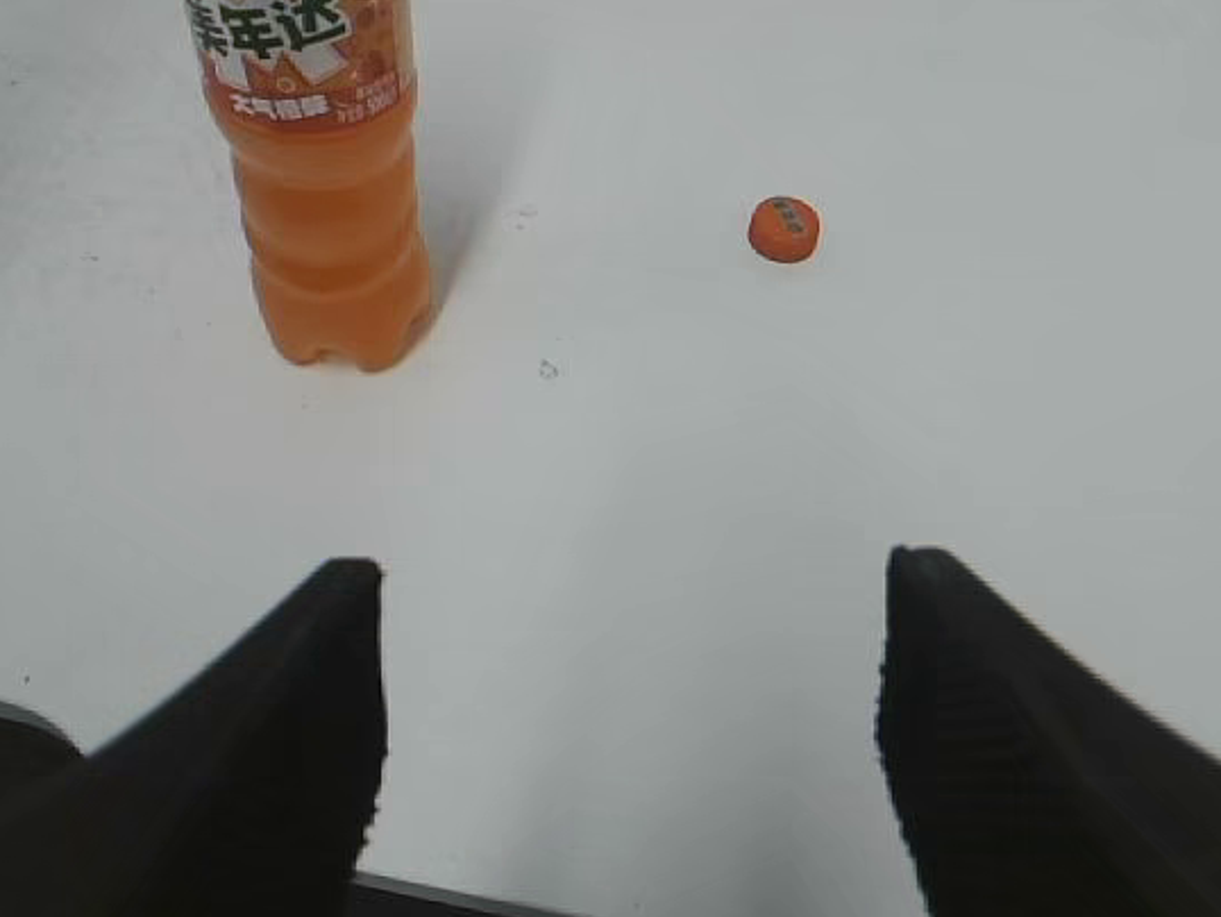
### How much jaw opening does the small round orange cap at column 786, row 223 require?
0.030 m

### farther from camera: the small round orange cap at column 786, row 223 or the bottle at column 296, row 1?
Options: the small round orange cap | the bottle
the small round orange cap

